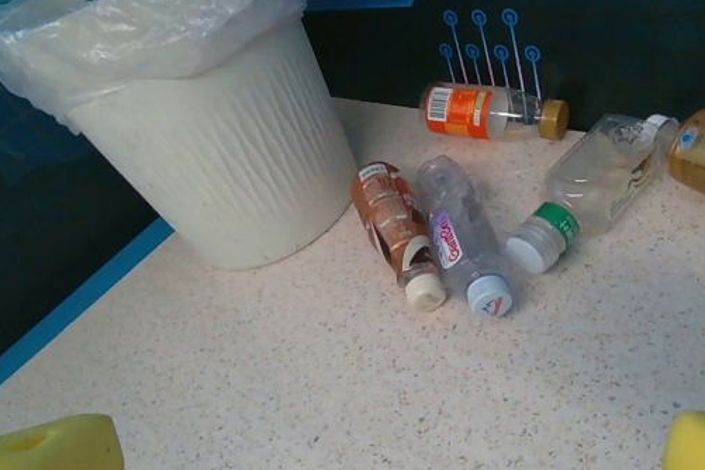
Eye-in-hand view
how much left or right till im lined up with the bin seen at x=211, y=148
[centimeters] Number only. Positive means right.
-15.5
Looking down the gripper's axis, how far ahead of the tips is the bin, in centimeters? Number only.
40.6
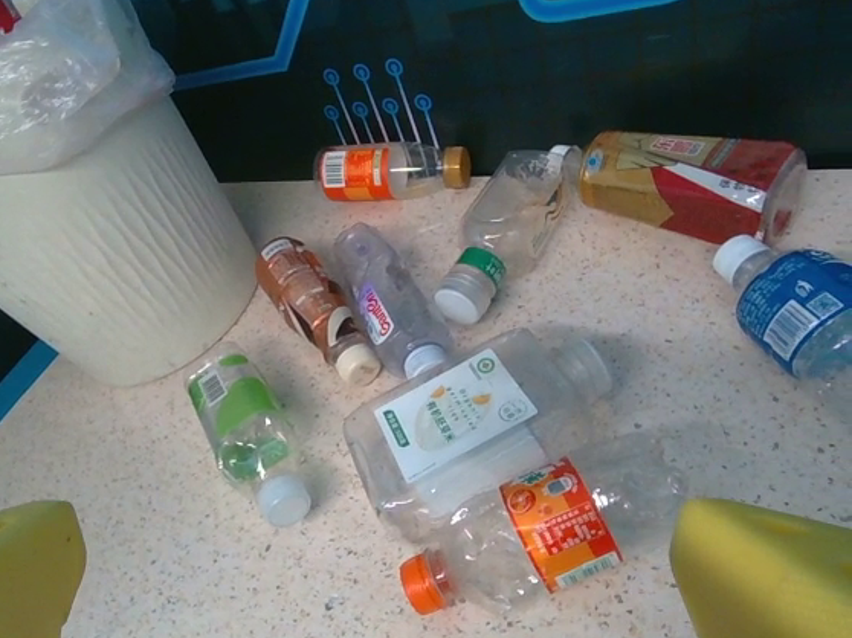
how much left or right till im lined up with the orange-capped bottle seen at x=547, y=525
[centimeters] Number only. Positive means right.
8.8
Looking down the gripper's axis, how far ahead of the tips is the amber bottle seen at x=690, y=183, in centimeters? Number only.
33.8
